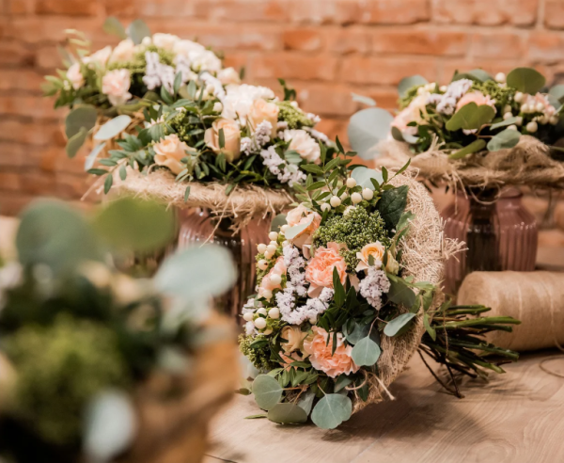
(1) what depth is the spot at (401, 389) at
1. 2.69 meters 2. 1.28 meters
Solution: 2.
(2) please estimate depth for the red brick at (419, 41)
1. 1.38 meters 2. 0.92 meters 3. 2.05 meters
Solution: 3.
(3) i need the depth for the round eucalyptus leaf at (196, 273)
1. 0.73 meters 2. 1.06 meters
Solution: 1.
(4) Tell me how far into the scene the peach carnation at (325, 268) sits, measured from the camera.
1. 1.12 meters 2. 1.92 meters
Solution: 1.
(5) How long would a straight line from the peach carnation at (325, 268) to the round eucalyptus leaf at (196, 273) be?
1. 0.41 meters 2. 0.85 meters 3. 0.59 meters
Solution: 1.
